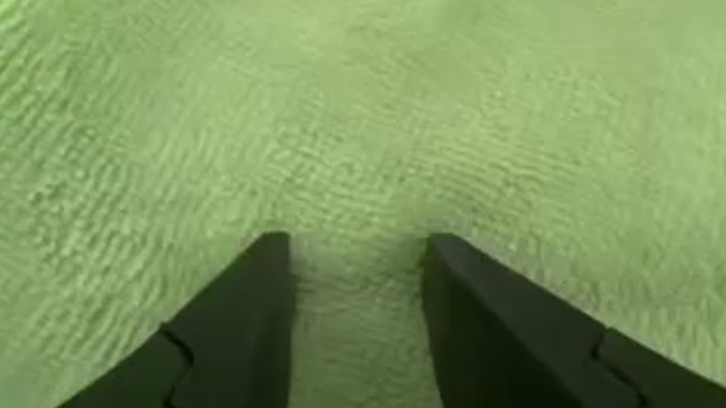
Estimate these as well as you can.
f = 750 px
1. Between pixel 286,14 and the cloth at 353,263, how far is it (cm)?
Best guess: 4.5 cm.
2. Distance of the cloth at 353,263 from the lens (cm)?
Looks like 11.5 cm.
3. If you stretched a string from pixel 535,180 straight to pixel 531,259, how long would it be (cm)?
Around 1.3 cm.
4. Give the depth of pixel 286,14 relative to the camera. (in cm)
Estimated at 12.7 cm.
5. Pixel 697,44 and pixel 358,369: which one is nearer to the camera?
That's pixel 358,369.
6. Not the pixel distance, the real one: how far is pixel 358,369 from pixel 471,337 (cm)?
About 2.8 cm.
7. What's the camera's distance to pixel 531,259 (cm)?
That's 12.1 cm.
